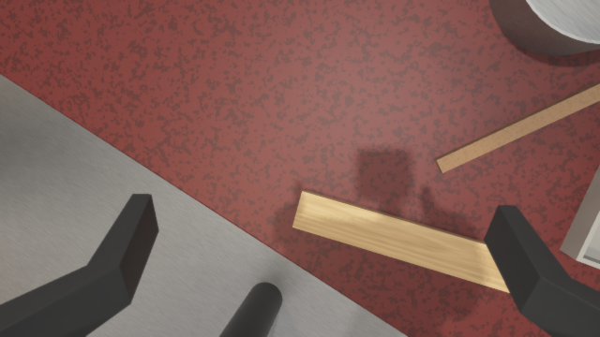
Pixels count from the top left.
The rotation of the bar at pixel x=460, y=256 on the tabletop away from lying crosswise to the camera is 15°.
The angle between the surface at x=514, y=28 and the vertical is 4°.
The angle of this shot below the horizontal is 79°.
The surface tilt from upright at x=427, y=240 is 90°.
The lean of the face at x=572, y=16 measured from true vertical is 90°.
